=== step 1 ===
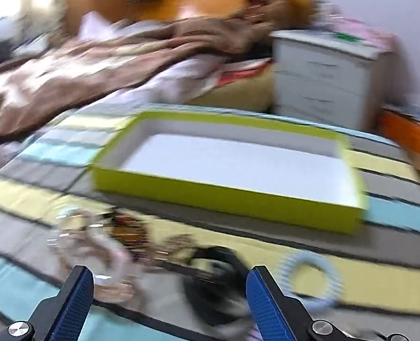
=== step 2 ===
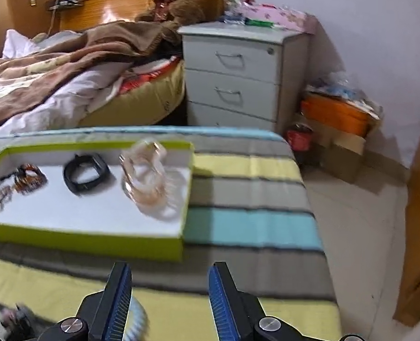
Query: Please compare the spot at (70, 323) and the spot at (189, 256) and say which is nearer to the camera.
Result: spot at (70, 323)
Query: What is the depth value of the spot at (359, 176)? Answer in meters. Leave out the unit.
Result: 1.217
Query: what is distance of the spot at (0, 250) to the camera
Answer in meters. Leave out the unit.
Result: 0.228
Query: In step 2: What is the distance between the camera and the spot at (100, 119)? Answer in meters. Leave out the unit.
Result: 0.869
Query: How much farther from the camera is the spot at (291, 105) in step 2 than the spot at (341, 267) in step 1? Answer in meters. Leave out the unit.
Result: 0.919
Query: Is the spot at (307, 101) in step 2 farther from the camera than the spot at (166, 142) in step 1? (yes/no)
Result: Yes
